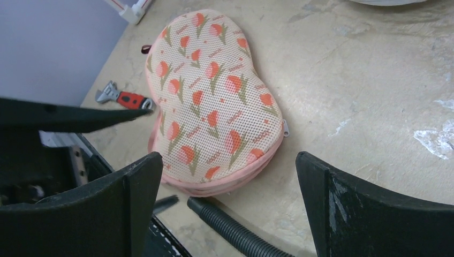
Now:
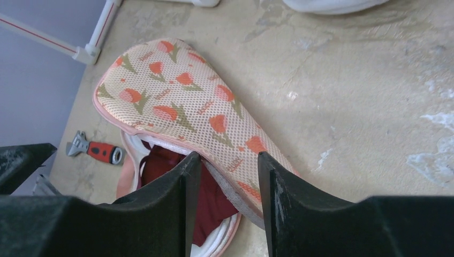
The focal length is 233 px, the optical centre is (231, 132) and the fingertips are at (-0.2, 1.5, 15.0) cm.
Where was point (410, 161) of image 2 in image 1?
[417, 135]
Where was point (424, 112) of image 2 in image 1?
[437, 98]
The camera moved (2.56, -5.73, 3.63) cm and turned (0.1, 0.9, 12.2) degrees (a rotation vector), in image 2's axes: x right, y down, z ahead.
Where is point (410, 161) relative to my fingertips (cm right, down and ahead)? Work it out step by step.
Same point in image 1: (417, 135)
Lens distortion: small
Corrected for the turn = (417, 135) rotated by (-0.1, -0.9, -12.2) degrees = (408, 97)
Parallax in y = 97 - 161 = -64 px
Pixels from centre = 97 - 132 = -35 px
Depth = (focal length × move down - pixels from centre × move ahead) / parallax = (233 × (-5.73) - (-35) × 3.63) / (-64) = (-1335.09 - (-127.05)) / (-64) = -1208.04 / (-64) = 18.9 cm
Right of the camera ≈ 14.7 cm
Down from the camera ≈ 2.4 cm
Offset = (right, down, depth) - fingertips = (14.7, 2.4, 18.9) - (-0.2, 1.5, 15.0) = (14.9, 0.9, 3.9) cm
Between the fingers? no
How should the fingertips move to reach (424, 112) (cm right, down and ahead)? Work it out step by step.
Same point in image 1: (437, 98)
Lens distortion: small
Corrected for the turn = (437, 98) rotated by (-0.1, -0.9, -12.2) degrees = (419, 57)
Parallax in y = 57 - 112 = -55 px
Pixels from centre = 57 - 132 = -75 px
Depth = (focal length × move down - pixels from centre × move ahead) / parallax = (233 × (-5.73) - (-75) × 3.63) / (-55) = (-1335.09 - (-272.25)) / (-55) = -1062.84 / (-55) = 19.3 cm
Right of the camera ≈ 16.2 cm
Down from the camera ≈ -1.7 cm
Offset = (right, down, depth) - fingertips = (16.2, -1.7, 19.3) - (-0.2, 1.5, 15.0) = (16.4, -3.2, 4.3) cm
Between the fingers? no
